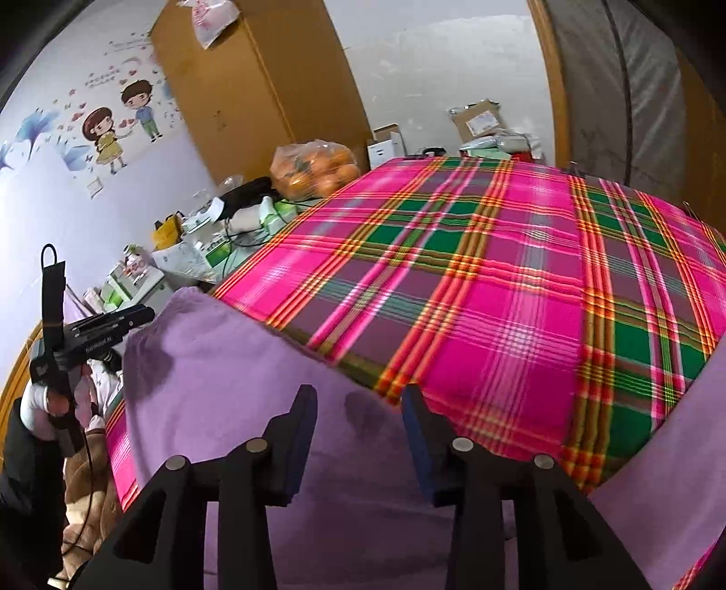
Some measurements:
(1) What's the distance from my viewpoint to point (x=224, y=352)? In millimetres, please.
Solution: 231 mm
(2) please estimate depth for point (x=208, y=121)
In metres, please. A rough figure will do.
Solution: 1.02 m
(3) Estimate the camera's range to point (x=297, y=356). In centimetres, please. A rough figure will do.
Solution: 20 cm
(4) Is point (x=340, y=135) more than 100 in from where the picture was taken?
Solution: no
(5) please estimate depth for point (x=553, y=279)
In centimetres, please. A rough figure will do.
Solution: 20 cm
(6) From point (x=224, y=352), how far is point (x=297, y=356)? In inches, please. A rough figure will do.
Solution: 3 in
